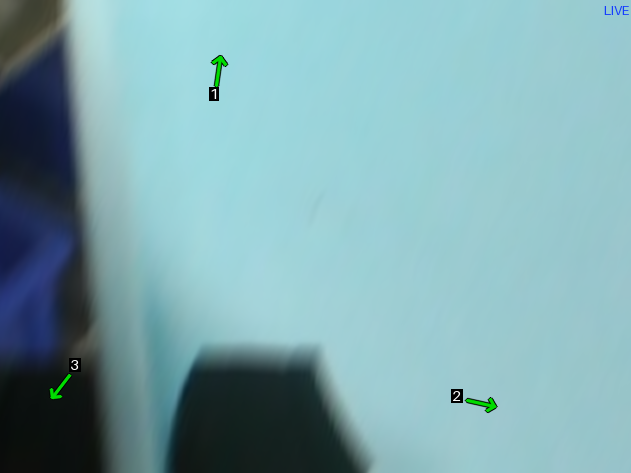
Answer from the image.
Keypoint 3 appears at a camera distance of 9.9 centimeters.
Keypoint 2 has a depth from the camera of 18.1 centimeters.
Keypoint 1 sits 20.4 centimeters from the camera.
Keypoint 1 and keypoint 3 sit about 11.5 centimeters from each other.
